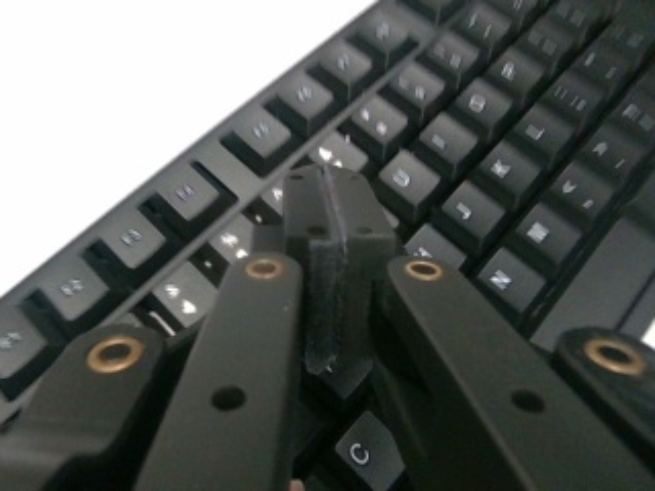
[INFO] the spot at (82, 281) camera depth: 10.7 cm.
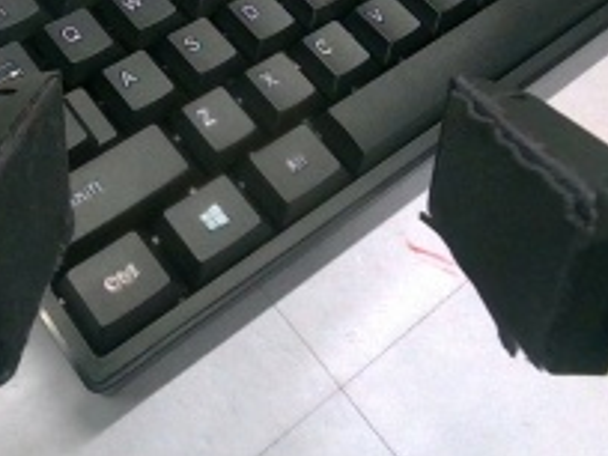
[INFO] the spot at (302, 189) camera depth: 14.6 cm.
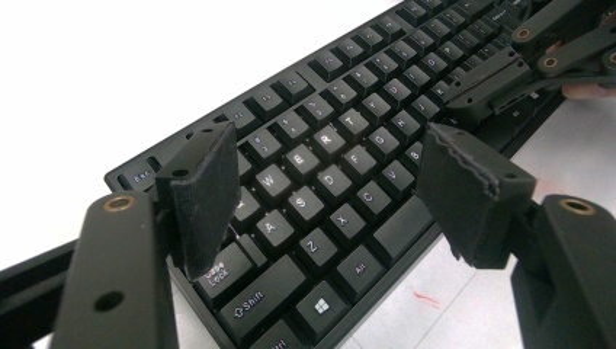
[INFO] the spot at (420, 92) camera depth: 19.4 cm.
